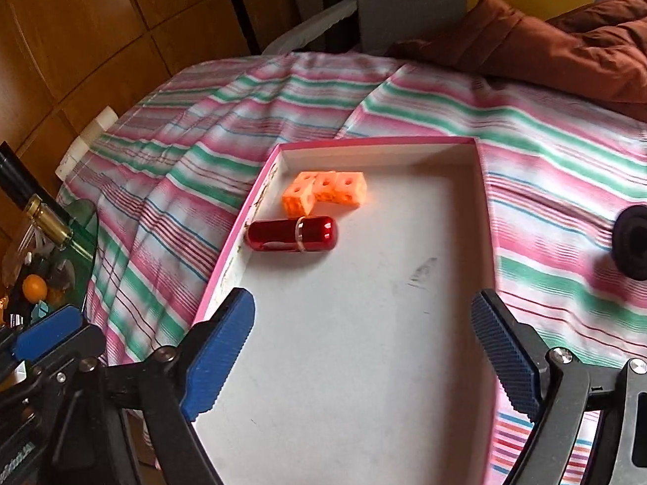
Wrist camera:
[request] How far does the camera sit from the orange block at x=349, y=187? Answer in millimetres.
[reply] 239 mm.
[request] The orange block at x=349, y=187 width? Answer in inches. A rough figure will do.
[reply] 1 in.
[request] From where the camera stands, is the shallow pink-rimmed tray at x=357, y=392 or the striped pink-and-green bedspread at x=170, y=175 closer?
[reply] The shallow pink-rimmed tray.
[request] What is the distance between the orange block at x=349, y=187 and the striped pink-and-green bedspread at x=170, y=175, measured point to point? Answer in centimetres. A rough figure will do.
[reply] 26 cm.
